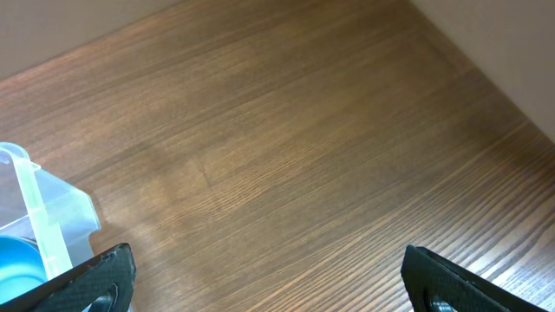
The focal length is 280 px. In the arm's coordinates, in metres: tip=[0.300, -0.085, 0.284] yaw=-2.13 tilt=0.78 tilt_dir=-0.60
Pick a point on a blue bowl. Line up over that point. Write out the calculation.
Blue bowl: at (22, 268)
Spot straight below the gripper: (267, 257)
Error right in the image ≈ -0.284 m
Error up in the image ≈ -0.012 m
Image right, in the arm's axes = (cos(yaw), sin(yaw)) = (cos(-2.13), sin(-2.13)) = (-0.531, -0.848)
Image up, in the arm's axes = (-sin(yaw), cos(yaw)) = (0.848, -0.531)
Move = error right × image right + error up × image up = -0.284 × (-0.531, -0.848) + (-0.012) × (0.848, -0.531) = (0.141, 0.247) m
New position = tip + move = (0.300, -0.085) + (0.141, 0.247) = (0.441, 0.162) m
Length of the move = √(0.141² + 0.247²) = 0.284 m
Lined up to begin with (within 0.02 m)? 0.284 ≥ 0.02, so no
